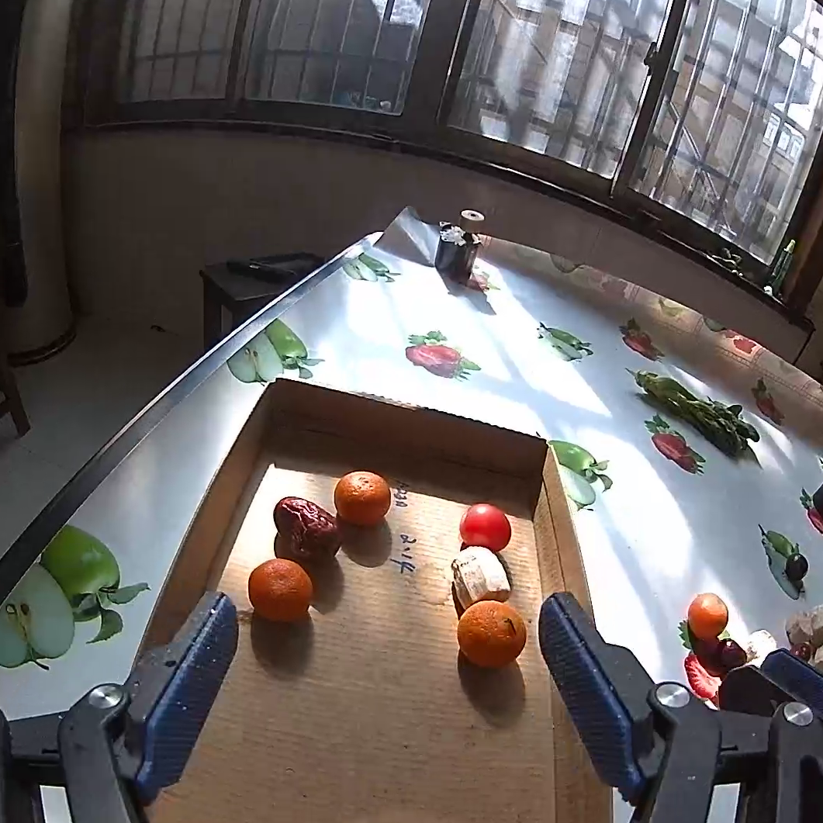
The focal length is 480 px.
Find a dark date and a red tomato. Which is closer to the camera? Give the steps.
Dark date: pixel (312, 534), depth ≈ 24.5 cm
Red tomato: pixel (484, 527), depth ≈ 27.2 cm
Depths: 24.5 < 27.2
Closer to the camera: dark date
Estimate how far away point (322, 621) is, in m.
0.234
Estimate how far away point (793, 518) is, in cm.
40.6
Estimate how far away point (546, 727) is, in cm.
21.3
